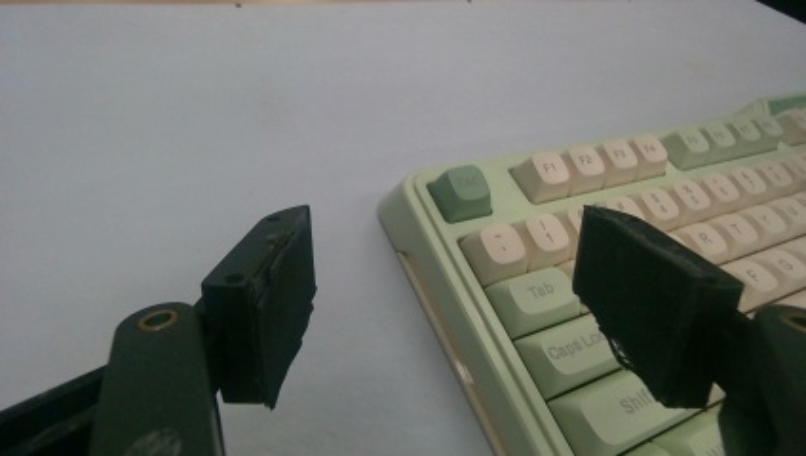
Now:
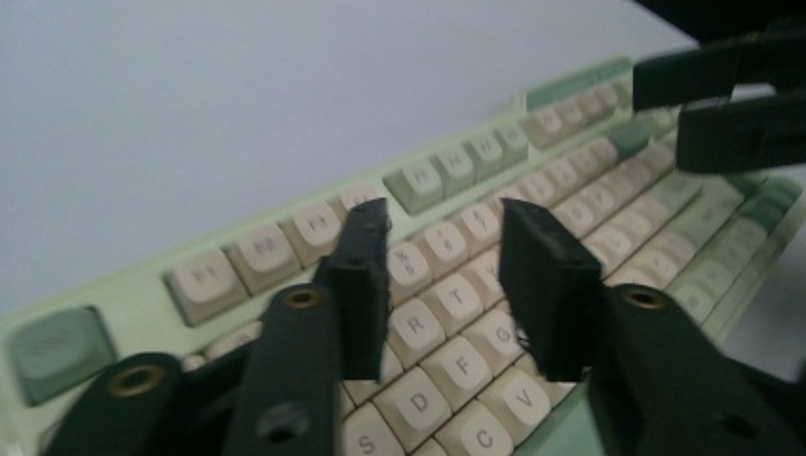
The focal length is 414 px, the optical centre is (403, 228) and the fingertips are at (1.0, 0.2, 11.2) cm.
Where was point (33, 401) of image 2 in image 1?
[450, 219]
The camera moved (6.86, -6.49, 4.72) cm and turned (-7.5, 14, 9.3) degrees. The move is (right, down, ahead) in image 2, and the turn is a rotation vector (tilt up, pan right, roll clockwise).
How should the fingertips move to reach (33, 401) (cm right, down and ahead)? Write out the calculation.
Match in image 1: (450, 219)
Lens distortion: small
Corrected for the turn = (450, 219) rotated by (7.5, -14, -9.3) degrees = (342, 165)
Disparity in x = 342 - 33 = 309 px
Pixels from centre = 342 - 403 = -61 px
Depth = (focal length * move right - pixels from centre * move ahead) / disparity = (414 * 6.86 - (-61) * 4.72) / 309 = (2840.04 - (-287.92)) / 309 = 3127.96 / 309 = 10.1 cm
Right of the camera = (x - centre x) * depth / focal length = (33 - 403) * 10.1 / 414 = -9.0 cm
Down from the camera = (y - centre y) * depth / focal length = (401 - 228) * 10.1 / 414 = 4.2 cm
From the fingertips = (right, down, depth) - fingertips = (-9.0, 4.2, 10.1) - (1.0, 0.2, 11.2) = (-10.0, 4.0, -1.1) cm
Between the fingers? no
